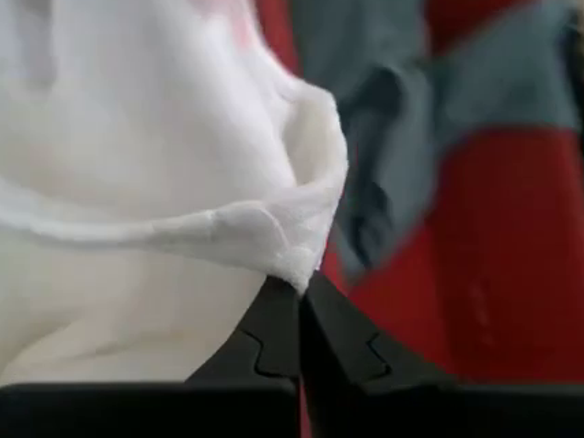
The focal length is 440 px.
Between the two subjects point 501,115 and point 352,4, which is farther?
point 501,115

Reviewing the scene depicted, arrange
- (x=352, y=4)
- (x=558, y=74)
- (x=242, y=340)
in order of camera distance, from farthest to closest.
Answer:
(x=558, y=74), (x=352, y=4), (x=242, y=340)

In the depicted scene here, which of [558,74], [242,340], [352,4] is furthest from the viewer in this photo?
[558,74]

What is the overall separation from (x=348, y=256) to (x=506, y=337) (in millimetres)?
261

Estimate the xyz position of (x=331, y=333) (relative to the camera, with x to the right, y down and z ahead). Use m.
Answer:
(0.006, 0.019, 0.074)

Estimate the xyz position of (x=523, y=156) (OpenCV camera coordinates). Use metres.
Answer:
(0.288, -0.078, 0.581)

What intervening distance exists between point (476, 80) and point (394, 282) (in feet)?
0.901

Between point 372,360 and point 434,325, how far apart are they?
2.057 ft

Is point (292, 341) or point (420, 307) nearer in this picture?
point (292, 341)

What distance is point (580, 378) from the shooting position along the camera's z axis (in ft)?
1.801

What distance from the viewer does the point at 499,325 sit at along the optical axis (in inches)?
23.73

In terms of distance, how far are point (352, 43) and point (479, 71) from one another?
21.6cm

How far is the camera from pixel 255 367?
0.199 feet

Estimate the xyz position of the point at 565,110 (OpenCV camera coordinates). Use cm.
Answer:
(32.7, -13.1, 56.1)

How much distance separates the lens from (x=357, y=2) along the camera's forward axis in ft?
1.327

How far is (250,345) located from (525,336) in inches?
23.99

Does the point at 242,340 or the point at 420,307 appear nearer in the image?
the point at 242,340

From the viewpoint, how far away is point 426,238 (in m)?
0.657

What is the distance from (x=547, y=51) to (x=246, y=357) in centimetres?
62.4

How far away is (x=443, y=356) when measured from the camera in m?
0.651

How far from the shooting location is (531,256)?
1.917ft

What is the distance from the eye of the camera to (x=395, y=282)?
620mm

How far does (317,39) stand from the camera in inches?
16.10
